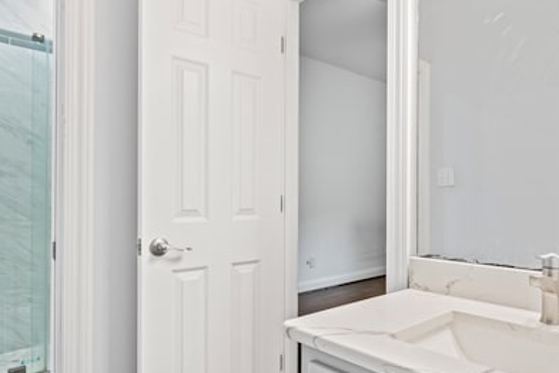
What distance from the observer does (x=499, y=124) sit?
48.9 inches

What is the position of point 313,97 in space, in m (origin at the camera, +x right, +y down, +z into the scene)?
(0.39, -0.98, 4.80)

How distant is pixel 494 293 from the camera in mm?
1153

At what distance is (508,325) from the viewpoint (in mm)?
965

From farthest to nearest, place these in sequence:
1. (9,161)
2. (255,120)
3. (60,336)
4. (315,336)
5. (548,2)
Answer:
(9,161) > (255,120) > (60,336) > (548,2) > (315,336)

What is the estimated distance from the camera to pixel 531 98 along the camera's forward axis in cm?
118

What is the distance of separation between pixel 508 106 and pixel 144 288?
4.45 feet

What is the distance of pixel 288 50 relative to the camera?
6.95 feet

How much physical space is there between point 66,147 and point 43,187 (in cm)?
134

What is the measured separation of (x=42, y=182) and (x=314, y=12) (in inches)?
92.3

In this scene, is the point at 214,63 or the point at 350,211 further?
the point at 350,211

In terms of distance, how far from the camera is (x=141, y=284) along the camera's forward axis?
1587mm

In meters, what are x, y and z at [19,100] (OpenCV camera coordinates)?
(-1.51, -0.50, 2.69)

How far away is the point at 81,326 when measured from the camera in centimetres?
158

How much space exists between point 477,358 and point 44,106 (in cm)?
270

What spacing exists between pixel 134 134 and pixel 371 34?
290 centimetres

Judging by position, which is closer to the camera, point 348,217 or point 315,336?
point 315,336

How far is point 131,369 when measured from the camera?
1710 mm

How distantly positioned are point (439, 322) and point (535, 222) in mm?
404

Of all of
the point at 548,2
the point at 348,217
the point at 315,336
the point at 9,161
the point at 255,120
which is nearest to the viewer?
the point at 315,336

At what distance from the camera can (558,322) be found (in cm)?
93

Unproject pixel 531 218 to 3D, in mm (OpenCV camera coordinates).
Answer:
(710, 90, 1150)

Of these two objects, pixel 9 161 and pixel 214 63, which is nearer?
pixel 214 63
